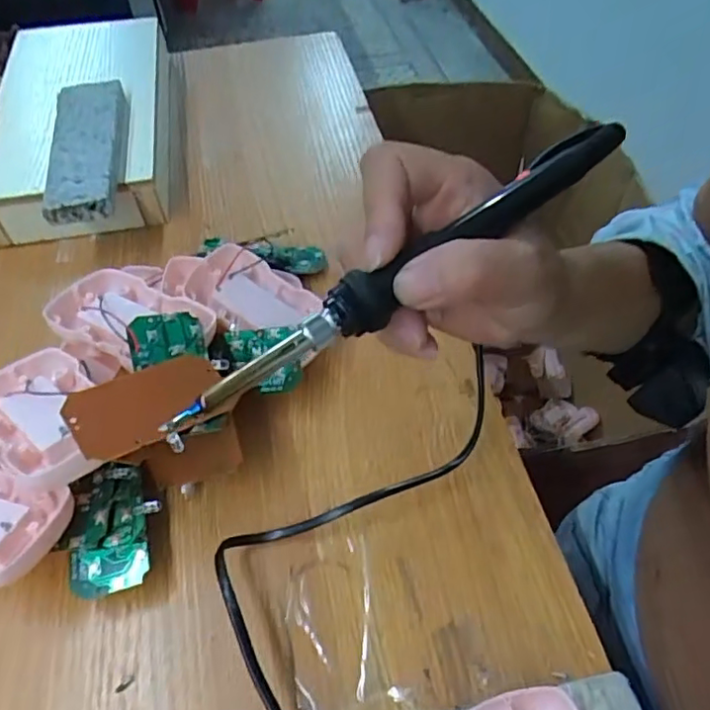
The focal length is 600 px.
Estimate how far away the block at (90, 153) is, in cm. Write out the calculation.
Edges: (98, 82), (77, 223)
Real span across the line of sight ≈ 10.6 cm
Apparent span = sqrt((98 - 77)^2 + (223 - 82)^2) = 143 px
Depth = focal length * real span / apparent span = 600 * 10.6 / 143 = 44.5 cm
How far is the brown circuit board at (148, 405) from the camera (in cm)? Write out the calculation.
Edges: (71, 434), (221, 378)
Real span across the line of sight ≈ 7.6 cm
Apparent span = sqrt((221 - 71)^2 + (434 - 378)^2) = 160 px
Depth = focal length * real span / apparent span = 600 * 7.6 / 160 = 28.5 cm
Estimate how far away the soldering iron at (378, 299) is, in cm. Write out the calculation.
Edges: (186, 427), (582, 130)
Real span across the line of sight ≈ 18.2 cm
Apparent span = sqrt((582 - 186)^2 + (427 - 130)^2) = 495 px
Depth = focal length * real span / apparent span = 600 * 18.2 / 495 = 22.1 cm
